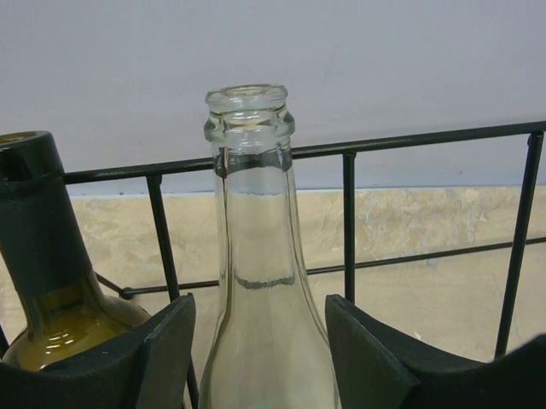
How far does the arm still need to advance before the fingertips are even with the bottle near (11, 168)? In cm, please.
1.5 centimeters
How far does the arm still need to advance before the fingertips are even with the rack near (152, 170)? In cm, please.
4.0 centimeters
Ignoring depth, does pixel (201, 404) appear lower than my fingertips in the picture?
yes
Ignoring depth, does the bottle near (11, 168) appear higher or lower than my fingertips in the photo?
higher
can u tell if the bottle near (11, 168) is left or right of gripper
left
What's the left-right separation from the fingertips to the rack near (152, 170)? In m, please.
left 0.044 meters
